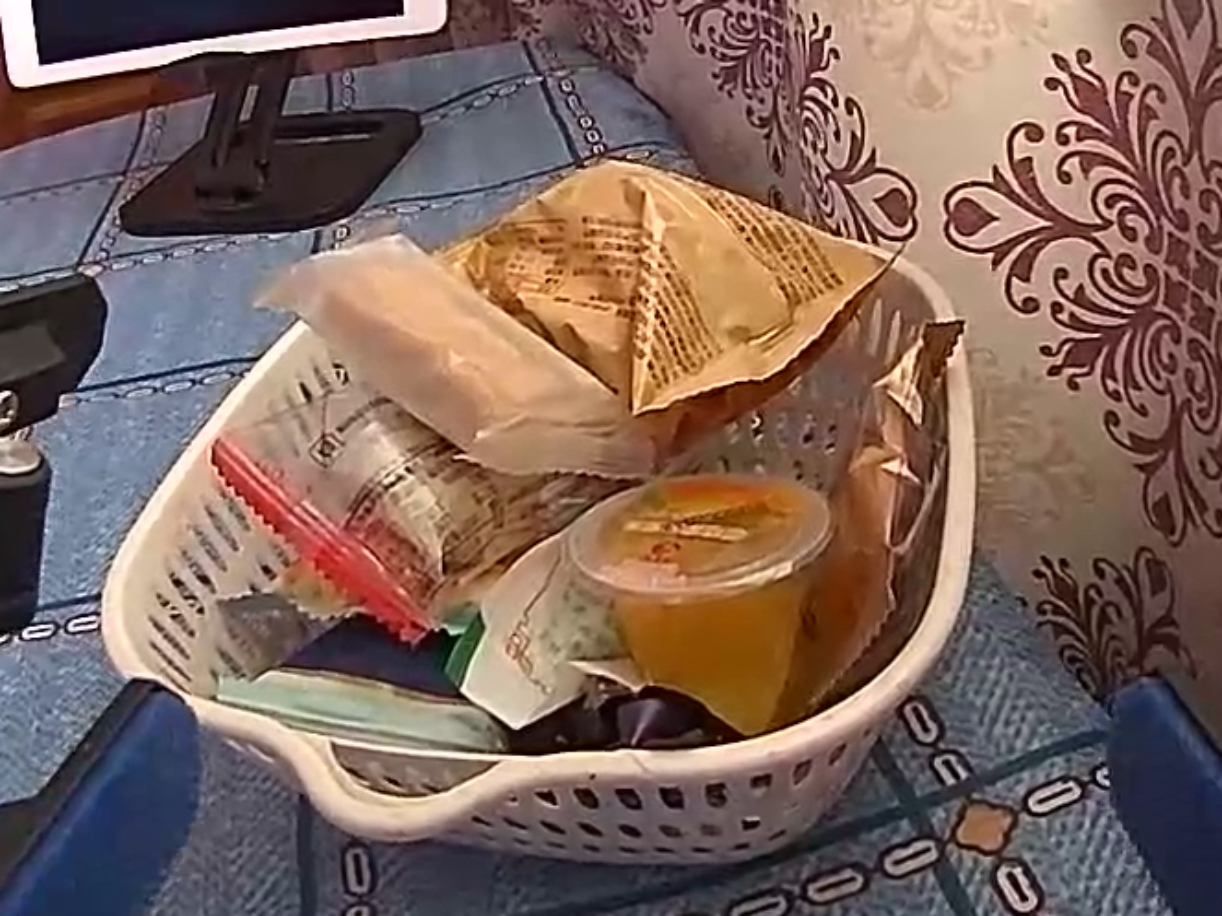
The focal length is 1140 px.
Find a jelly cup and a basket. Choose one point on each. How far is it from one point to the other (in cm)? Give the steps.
Jelly cup: at (699, 561), depth ≈ 18.3 cm
Basket: at (198, 544), depth ≈ 23.0 cm
Offset across the image ≈ 10.7 cm
Depth offset = 23.0 - 18.3 = 4.7 cm
Straight-line distance = √(offset across the image² + depth offset²) = √(10.7² + 4.7²) = 11.7 cm
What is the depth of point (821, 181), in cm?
33.4
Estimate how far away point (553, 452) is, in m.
0.206
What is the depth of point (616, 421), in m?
0.210
